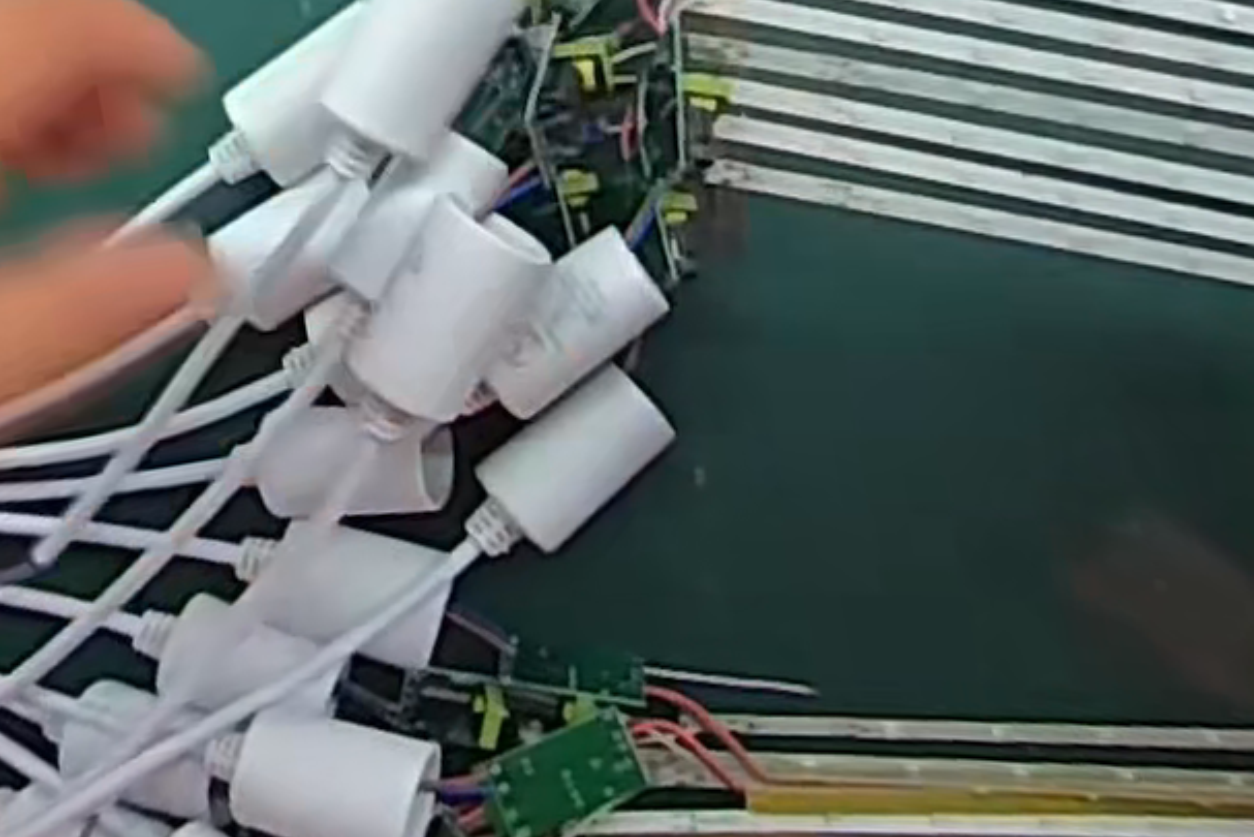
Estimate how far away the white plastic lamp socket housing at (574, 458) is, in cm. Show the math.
Edge pixels: (502, 522), (649, 396)
Actual span ≈ 4.8 cm
Span in pixels = sqrt((649 - 502)^2 + (522 - 396)^2) = 194 px
Focal length ≈ 1510 px
Depth = focal length * actual span / span in pixels = 1510 * 4.8 / 194 = 37.4 cm
